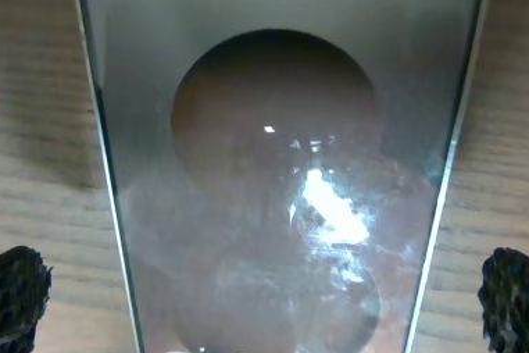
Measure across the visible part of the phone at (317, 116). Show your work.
True size ~ 7.9 cm
Edges: (97, 116), (461, 116)
Size in pixels = 461 - 97 = 364 px
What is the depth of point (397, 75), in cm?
9.3
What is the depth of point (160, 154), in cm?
10.1
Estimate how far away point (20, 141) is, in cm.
10.7
